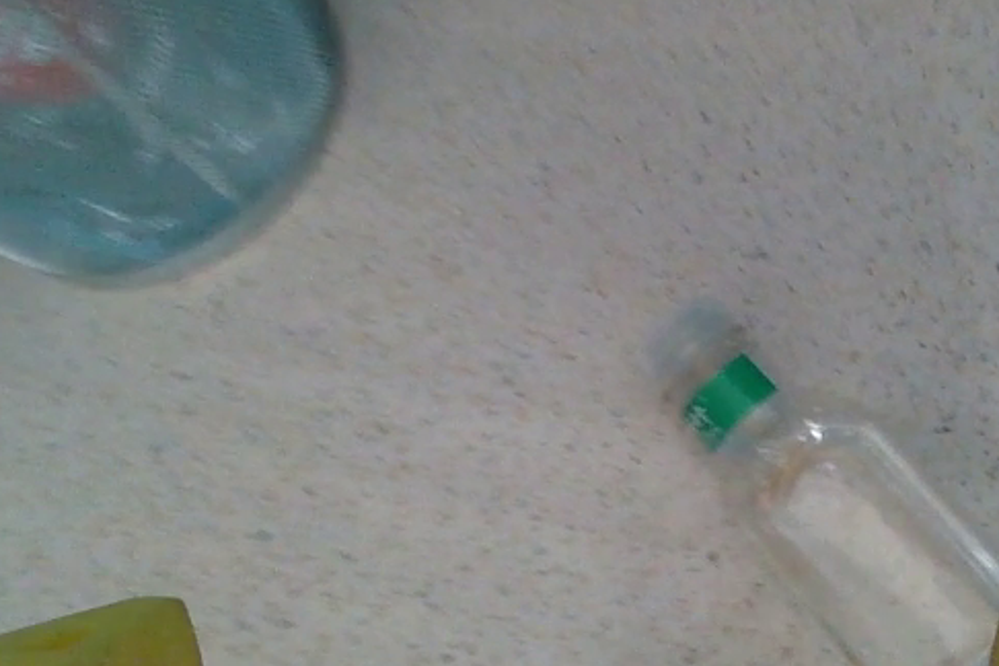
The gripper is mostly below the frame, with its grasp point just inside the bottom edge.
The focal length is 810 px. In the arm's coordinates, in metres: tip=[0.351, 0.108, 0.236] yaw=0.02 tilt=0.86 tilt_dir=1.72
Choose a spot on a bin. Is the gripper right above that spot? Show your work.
Bin: pixel (105, 62)
Going straight down, the gripper lands at: (685, 656)
Offset right in the picture ≈ -0.187 m
Offset up in the picture ≈ 0.196 m
Picture right, in the arm's axes = (cos(yaw), sin(yaw)) = (cos(0.02), sin(0.02)) = (1.000, 0.020)
Picture up, in the arm's axes = (-sin(yaw), cos(yaw)) = (-0.020, 1.000)
Move = offset right * picture right + offset up * picture up = -0.187 * (1.000, 0.020) + 0.196 * (-0.020, 1.000) = (-0.191, 0.192) m
New position = tip + move = (0.351, 0.108) + (-0.191, 0.192) = (0.160, 0.300) m
Length of the move = sqrt((-0.191)^2 + 0.192^2) = 0.271 m
Lined up (within 0.02 m)? 0.271 >= 0.02, so no
